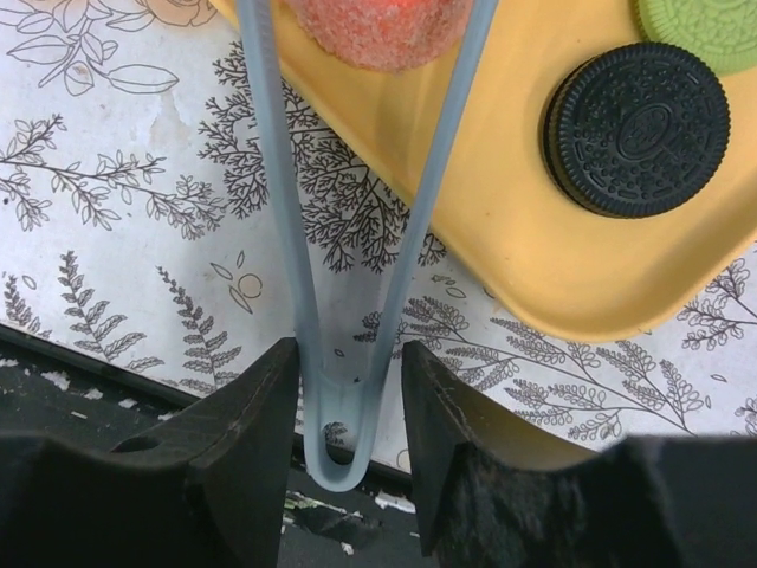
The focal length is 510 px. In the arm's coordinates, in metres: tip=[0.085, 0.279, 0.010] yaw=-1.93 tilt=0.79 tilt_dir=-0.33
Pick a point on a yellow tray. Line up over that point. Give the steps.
Yellow tray: at (509, 237)
Going straight down, the gripper lands at: (350, 348)
Error right in the image ≈ 0.046 m
Error up in the image ≈ 0.033 m
Image right, in the arm's axes = (cos(yaw), sin(yaw)) = (cos(-1.93), sin(-1.93)) = (-0.352, -0.936)
Image up, in the arm's axes = (-sin(yaw), cos(yaw)) = (0.936, -0.352)
Move = error right * image right + error up * image up = 0.046 * (-0.352, -0.936) + 0.033 * (0.936, -0.352) = (0.015, -0.055) m
New position = tip + move = (0.085, 0.279) + (0.015, -0.055) = (0.100, 0.224) m
Distance to move = sqrt(0.015^2 + (-0.055)^2) = 0.057 m
Already lined up (within 0.02 m)? 0.057 >= 0.02, so no
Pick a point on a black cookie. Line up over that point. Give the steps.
Black cookie: at (638, 129)
Going straight down, the gripper lands at: (350, 348)
Error right in the image ≈ 0.077 m
Error up in the image ≈ 0.061 m
Image right, in the arm's axes = (cos(yaw), sin(yaw)) = (cos(-1.93), sin(-1.93)) = (-0.352, -0.936)
Image up, in the arm's axes = (-sin(yaw), cos(yaw)) = (0.936, -0.352)
Move = error right * image right + error up * image up = 0.077 * (-0.352, -0.936) + 0.061 * (0.936, -0.352) = (0.030, -0.094) m
New position = tip + move = (0.085, 0.279) + (0.030, -0.094) = (0.115, 0.185) m
Distance to move = sqrt(0.030^2 + (-0.094)^2) = 0.099 m
Already lined up (within 0.02 m)? 0.099 >= 0.02, so no
